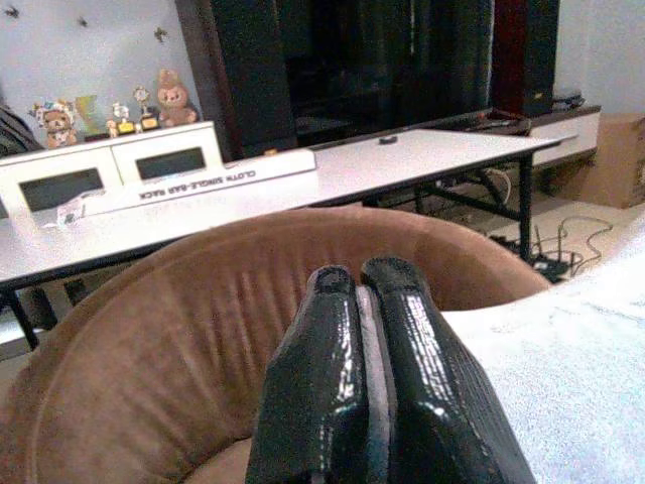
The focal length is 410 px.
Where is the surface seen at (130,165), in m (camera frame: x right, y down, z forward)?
(-0.638, -0.253, 1.342)

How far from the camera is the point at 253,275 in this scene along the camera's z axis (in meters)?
0.743

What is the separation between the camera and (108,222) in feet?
3.328

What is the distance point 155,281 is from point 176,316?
0.239 feet

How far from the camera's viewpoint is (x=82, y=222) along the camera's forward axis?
1051mm

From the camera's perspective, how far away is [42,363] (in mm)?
600

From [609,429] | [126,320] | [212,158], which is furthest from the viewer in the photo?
[212,158]

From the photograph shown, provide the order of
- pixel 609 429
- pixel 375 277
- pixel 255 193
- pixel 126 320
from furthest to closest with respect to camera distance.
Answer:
pixel 255 193 > pixel 126 320 > pixel 609 429 > pixel 375 277

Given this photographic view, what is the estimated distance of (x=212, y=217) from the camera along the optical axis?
0.922 metres

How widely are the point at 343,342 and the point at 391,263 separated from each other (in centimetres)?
2.7

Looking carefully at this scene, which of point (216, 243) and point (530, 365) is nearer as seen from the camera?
point (530, 365)

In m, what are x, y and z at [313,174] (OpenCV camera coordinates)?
(-0.029, -0.191, 1.157)

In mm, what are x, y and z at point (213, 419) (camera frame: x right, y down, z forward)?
(-192, 307, 705)

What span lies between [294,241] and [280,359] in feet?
2.297

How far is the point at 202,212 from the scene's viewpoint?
0.967m

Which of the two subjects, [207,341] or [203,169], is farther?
[203,169]

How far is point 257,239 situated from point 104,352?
310 millimetres

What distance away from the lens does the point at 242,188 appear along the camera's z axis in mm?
1141

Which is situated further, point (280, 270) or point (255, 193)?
point (255, 193)

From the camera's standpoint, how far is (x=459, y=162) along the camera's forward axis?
1053 mm

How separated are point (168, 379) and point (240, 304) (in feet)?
0.550

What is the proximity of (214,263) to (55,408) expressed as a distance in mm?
314

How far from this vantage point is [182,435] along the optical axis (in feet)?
2.198
